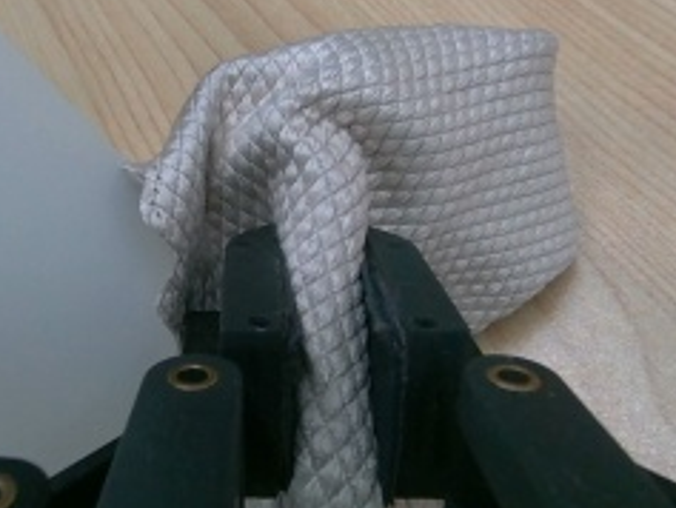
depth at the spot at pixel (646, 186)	0.142m.
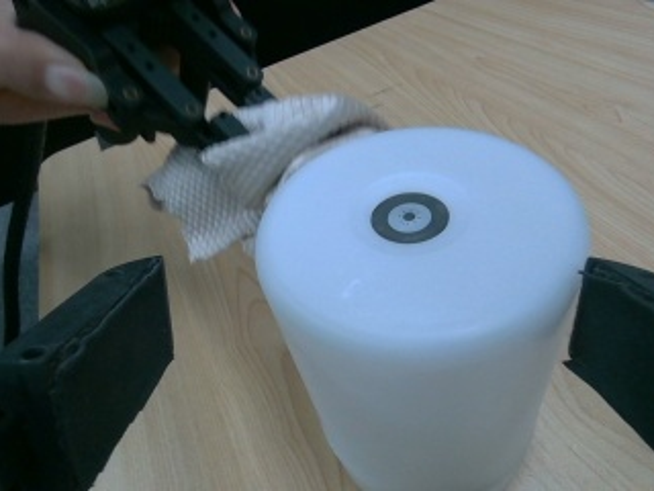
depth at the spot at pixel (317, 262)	0.107m.
